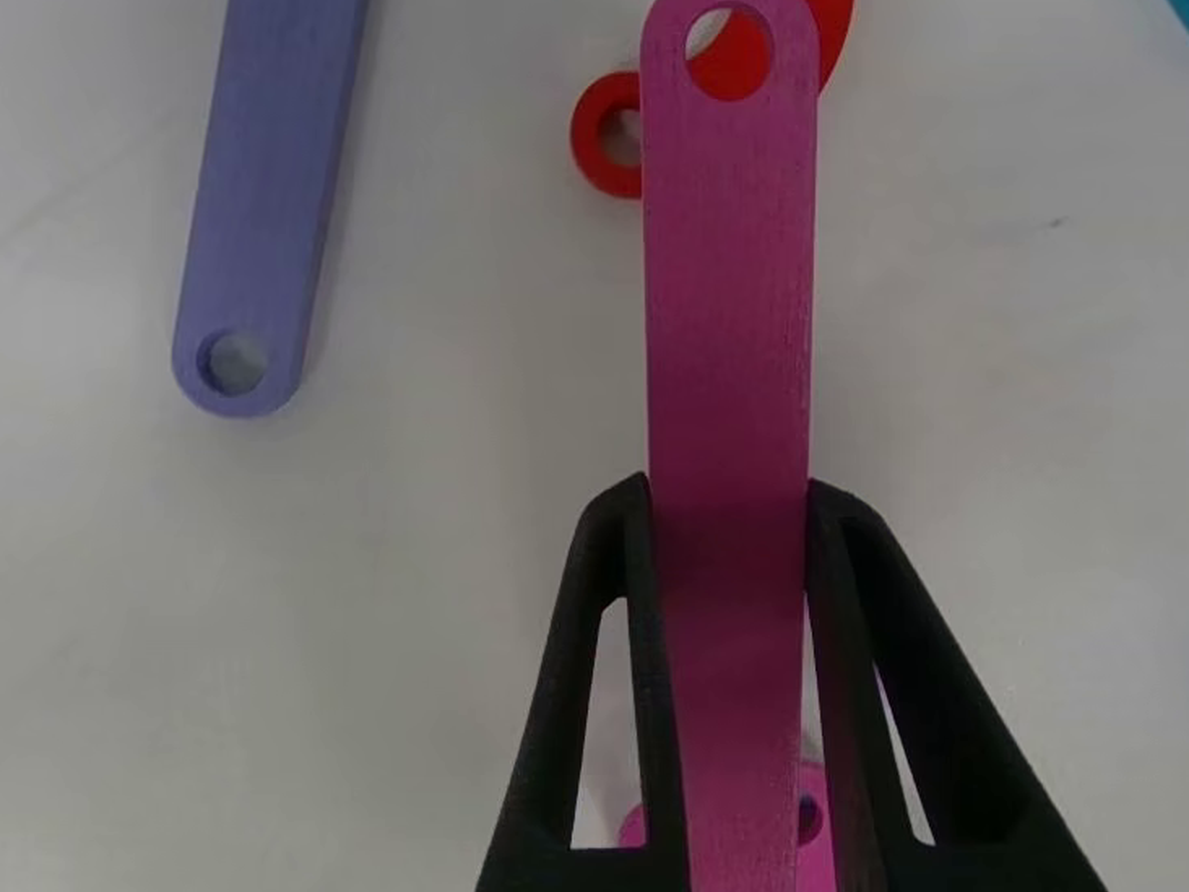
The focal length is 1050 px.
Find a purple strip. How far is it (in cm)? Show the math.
Pixel: (267, 194)
Endpoints: (199, 182), (333, 206)
Span in the image = √((333 − 199)² + (206 − 182)²) = 136 px
True span ≈ 1.9 cm
Distance from the camera = focal length × true span / span in the image = 1050 × 1.9 / 136 = 14.7 cm
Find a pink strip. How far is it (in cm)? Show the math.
Pixel: (728, 389)
Endpoints: (652, 505), (806, 505)
Span in the image = 806 − 652 = 154 px
True span ≈ 1.7 cm
Distance from the camera = focal length × true span / span in the image = 1050 × 1.7 / 154 = 11.6 cm
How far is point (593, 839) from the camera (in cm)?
18.0
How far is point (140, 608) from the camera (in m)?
0.167
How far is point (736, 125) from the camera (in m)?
0.106
